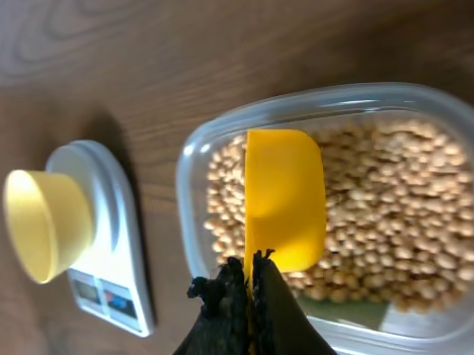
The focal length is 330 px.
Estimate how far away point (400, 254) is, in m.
0.156
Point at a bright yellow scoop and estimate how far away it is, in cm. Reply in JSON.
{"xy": [284, 167], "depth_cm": 11.9}
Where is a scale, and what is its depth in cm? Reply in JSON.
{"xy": [105, 273], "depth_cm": 37.2}
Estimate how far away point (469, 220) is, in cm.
13.6
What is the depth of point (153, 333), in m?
0.371
